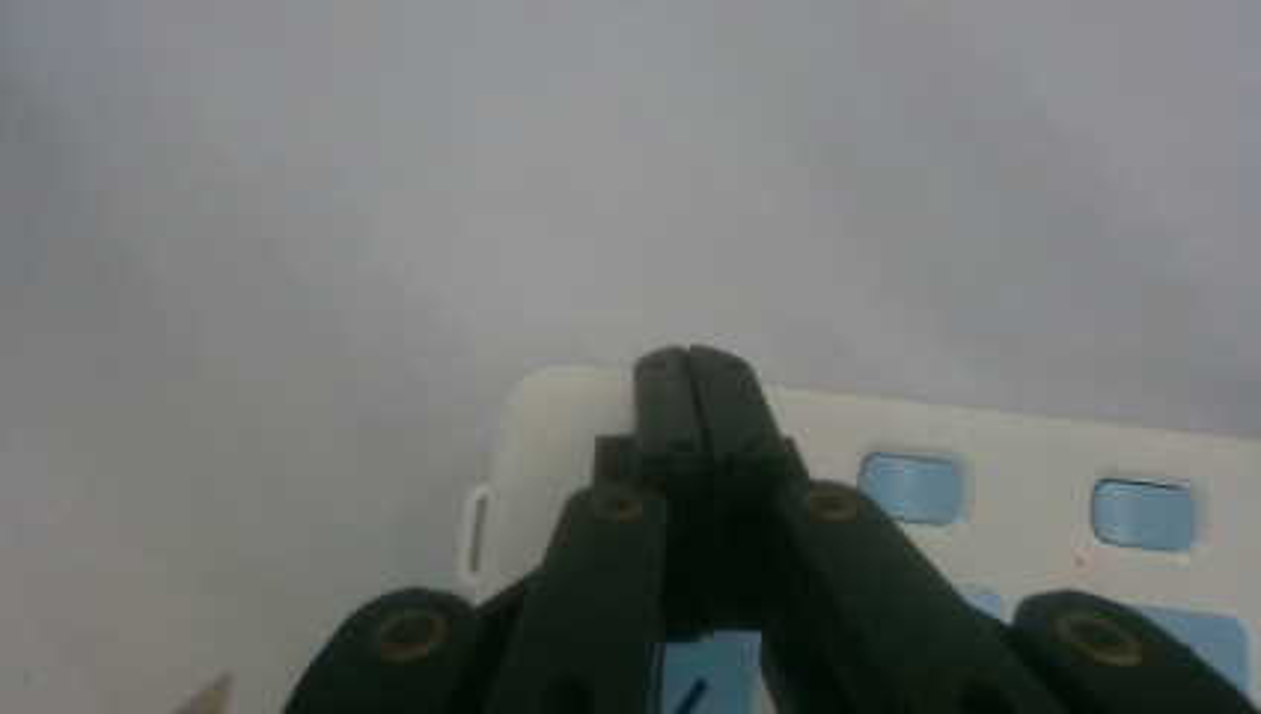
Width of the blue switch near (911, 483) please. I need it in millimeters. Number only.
11
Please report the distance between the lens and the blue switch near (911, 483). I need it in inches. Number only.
4.6
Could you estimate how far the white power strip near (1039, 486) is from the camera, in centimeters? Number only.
11.6
